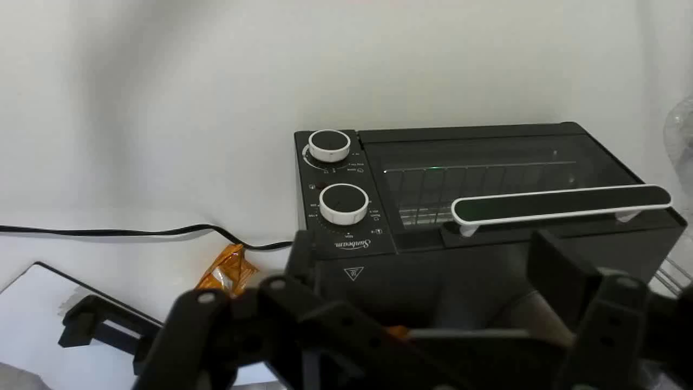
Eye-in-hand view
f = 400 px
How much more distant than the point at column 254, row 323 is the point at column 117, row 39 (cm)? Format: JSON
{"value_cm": 26.2}
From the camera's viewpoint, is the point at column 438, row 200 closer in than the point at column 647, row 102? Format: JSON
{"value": true}
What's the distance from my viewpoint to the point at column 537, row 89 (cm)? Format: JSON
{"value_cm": 48.0}
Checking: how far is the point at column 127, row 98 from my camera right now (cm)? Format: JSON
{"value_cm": 40.5}
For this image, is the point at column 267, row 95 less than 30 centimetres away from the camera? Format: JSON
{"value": false}
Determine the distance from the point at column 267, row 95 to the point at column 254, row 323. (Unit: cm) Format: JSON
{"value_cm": 35.2}
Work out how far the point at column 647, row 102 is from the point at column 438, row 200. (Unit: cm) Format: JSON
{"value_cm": 32.5}
